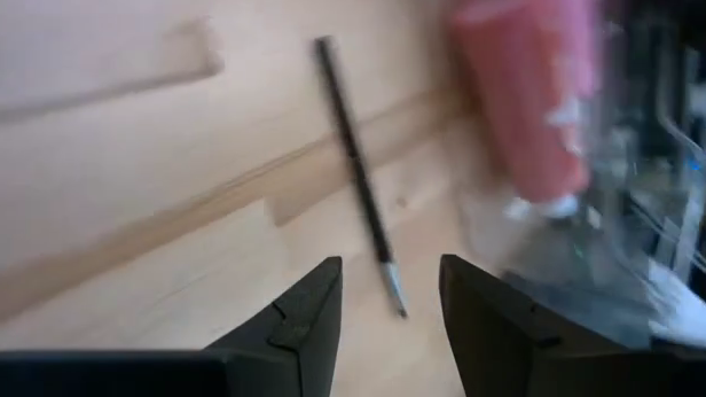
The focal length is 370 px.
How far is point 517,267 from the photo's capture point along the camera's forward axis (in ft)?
0.90

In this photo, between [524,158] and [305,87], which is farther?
[524,158]

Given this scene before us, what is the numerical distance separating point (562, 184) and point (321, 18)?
7.03 inches

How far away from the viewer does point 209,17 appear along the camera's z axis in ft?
0.38

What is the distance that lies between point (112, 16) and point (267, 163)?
0.06 m

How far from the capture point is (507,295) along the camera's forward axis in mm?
78

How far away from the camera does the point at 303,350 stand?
2.47 inches

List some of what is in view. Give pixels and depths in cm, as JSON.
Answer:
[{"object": "thin brush", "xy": [354, 156], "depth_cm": 16.3}]

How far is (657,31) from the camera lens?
27.0 cm

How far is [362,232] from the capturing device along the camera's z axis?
171 mm

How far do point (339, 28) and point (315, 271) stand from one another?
0.10m

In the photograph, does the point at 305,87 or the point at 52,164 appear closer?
the point at 52,164

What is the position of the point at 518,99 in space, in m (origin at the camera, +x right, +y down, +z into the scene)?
(0.091, -0.055, 0.203)

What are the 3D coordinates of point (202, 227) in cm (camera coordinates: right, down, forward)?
(-4.8, 0.9, 11.9)

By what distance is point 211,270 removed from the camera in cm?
12.2

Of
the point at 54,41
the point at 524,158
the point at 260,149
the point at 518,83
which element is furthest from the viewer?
the point at 524,158

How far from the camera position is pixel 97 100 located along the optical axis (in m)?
0.10

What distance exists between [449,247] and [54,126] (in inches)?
7.62
